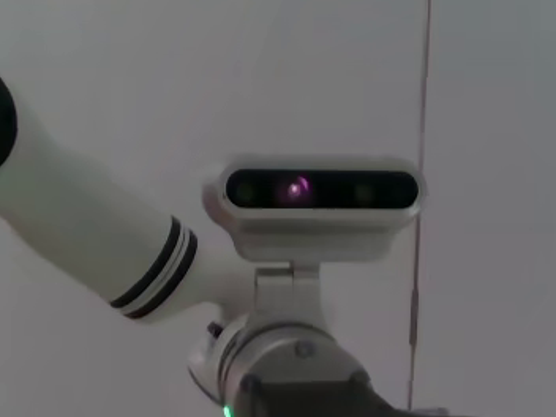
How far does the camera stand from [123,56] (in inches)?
28.53

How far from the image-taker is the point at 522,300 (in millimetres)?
728

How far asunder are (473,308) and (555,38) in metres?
0.21

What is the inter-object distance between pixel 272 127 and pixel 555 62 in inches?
8.60

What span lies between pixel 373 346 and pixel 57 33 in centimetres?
33.2

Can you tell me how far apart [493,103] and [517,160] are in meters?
0.05

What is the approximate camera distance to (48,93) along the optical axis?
0.73m

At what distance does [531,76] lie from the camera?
722 mm

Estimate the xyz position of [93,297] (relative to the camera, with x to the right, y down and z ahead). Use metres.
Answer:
(-0.139, 0.068, 0.728)

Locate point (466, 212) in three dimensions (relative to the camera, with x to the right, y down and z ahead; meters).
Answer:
(0.144, 0.003, 0.726)

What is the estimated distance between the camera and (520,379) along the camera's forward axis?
2.393 ft

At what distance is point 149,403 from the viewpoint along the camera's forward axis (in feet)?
2.40

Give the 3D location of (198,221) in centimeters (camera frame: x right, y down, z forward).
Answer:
(-6.0, 1.0, 72.7)

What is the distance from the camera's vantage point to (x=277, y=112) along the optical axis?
72.4 cm

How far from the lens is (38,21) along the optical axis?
2.376 ft

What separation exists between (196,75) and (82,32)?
0.289 ft

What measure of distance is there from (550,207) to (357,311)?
0.550 ft

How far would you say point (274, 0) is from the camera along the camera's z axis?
28.41 inches
